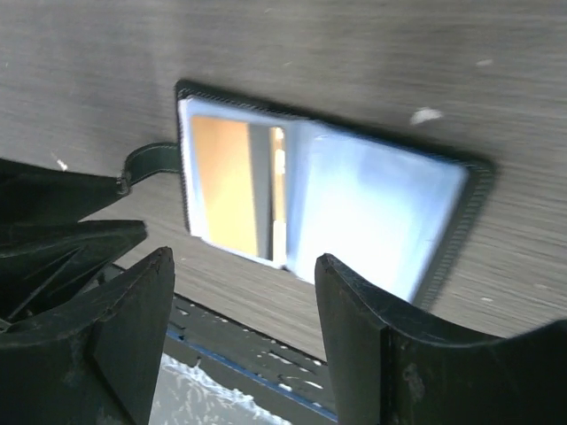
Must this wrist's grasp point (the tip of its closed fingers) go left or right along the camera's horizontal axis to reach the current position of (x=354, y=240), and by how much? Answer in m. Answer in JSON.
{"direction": "right", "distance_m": 0.051}

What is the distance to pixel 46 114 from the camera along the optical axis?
27.6 cm

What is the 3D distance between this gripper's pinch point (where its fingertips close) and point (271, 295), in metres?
0.126

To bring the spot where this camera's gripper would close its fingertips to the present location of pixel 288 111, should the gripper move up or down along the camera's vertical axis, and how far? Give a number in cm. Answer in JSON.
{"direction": "up", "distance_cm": 6.6}

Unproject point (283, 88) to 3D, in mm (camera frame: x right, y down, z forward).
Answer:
(-1, -58, 180)

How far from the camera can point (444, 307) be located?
0.677ft

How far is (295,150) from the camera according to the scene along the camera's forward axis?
0.602 ft

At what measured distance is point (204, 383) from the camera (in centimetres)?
39.6

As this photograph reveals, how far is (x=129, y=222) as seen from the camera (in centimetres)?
20.7

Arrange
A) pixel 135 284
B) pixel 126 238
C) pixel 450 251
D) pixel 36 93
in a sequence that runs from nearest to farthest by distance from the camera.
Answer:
pixel 135 284 → pixel 450 251 → pixel 126 238 → pixel 36 93

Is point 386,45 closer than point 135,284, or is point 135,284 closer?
point 135,284

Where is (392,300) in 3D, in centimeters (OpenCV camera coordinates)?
(2.6, 2.2, 9.7)

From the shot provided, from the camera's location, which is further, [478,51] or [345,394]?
[478,51]

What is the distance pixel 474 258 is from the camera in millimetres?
184

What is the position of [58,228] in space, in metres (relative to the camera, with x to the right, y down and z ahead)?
(-0.109, 0.008, 0.176)

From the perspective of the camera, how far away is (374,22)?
149 mm

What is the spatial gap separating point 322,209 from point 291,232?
0.026m

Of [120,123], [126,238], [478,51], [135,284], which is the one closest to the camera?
[135,284]

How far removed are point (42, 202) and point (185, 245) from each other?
4.17 inches

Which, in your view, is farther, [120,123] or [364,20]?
[120,123]

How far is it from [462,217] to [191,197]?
0.484 ft

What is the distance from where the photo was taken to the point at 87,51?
0.223m

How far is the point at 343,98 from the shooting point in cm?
17.0

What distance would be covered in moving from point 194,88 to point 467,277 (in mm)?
168

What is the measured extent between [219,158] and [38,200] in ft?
0.341

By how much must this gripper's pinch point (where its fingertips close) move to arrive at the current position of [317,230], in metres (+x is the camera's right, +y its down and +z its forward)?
(0.033, -0.008, 0.054)

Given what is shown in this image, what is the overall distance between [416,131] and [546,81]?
4.5 centimetres
